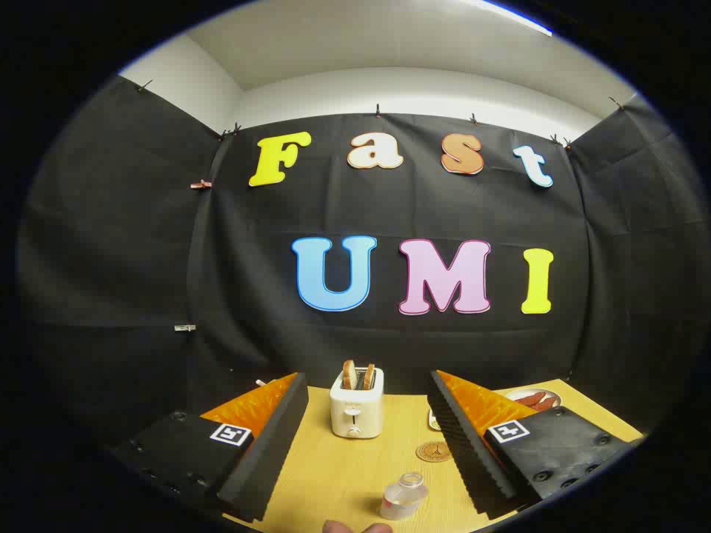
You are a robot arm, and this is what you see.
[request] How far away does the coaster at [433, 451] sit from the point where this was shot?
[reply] 364 millimeters
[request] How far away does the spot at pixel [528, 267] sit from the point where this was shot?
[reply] 806 millimeters
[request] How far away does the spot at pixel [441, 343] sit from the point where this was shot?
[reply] 790 millimeters
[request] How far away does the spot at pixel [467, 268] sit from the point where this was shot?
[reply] 821 millimeters
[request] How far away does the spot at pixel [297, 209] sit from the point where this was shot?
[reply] 906 millimeters
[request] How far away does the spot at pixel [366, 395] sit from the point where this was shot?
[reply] 462 millimeters
